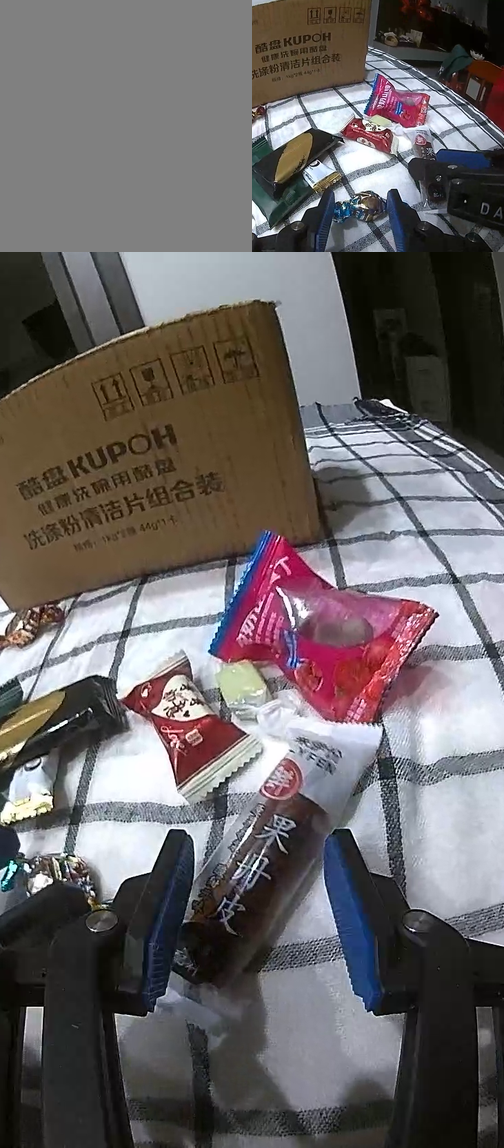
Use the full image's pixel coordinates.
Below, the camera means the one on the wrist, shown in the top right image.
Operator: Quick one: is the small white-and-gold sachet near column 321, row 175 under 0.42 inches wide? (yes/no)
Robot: No
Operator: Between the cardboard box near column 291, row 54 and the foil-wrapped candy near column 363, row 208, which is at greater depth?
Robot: cardboard box
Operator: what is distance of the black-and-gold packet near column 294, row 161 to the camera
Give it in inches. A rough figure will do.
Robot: 5
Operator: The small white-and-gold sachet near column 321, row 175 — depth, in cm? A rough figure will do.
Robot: 13
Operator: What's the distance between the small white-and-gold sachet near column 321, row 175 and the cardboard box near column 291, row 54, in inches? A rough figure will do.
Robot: 7
